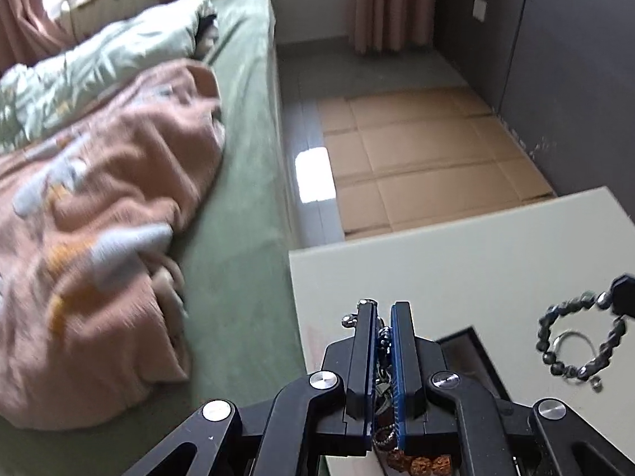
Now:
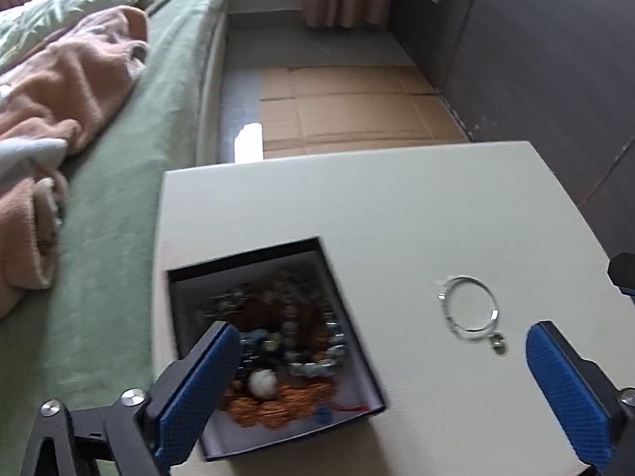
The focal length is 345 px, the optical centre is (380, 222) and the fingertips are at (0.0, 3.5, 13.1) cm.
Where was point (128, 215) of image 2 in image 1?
[259, 301]
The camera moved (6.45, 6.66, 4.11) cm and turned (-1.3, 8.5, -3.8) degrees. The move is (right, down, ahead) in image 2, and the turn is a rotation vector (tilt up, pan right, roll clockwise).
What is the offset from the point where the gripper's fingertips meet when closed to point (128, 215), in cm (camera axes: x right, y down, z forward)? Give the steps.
Match in image 1: (259, 301)
Lens distortion: too large to triangulate
Depth ≈ 25.6 cm
Right of the camera ≈ -23.3 cm
Down from the camera ≈ -0.7 cm
From the fingertips = (right, down, depth) − fingertips = (-23.3, -0.7, 25.6) − (0.0, 3.5, 13.1) = (-23.3, -4.2, 12.5) cm
Would the fingertips close on that exact spot? no
